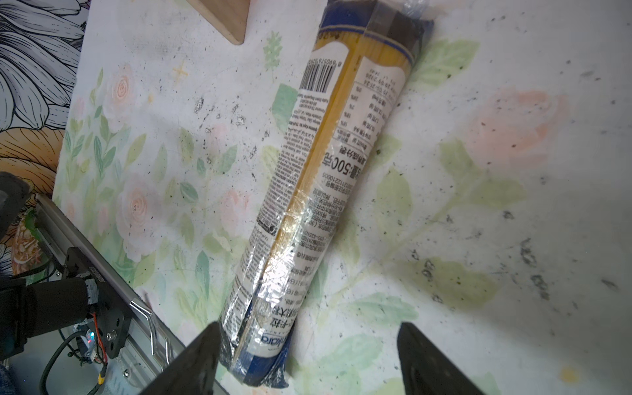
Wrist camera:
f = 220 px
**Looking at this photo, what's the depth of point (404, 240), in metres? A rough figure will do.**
0.15 m

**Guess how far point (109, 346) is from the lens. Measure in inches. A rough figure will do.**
12 in

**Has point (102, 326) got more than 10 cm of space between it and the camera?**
Yes

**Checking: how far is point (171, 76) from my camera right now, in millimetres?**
280 mm

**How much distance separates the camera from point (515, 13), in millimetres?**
133 mm

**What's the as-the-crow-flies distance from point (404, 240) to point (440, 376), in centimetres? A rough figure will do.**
10 cm

